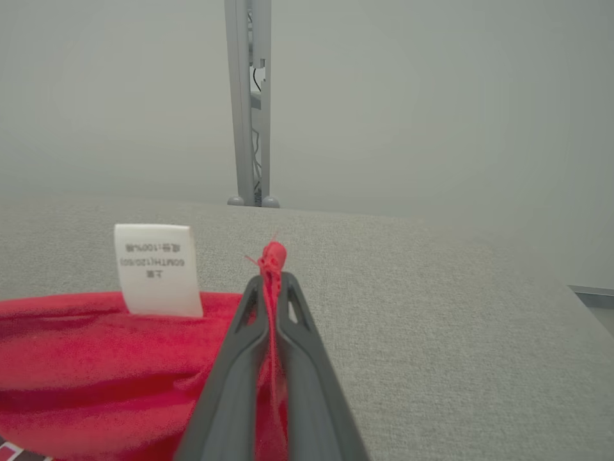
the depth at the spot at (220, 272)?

26.8 cm

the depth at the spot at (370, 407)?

17.8 cm

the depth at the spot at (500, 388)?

20.4 cm

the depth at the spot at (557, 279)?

32.7 cm

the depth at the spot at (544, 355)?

23.4 cm

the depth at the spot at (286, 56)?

56.5 cm

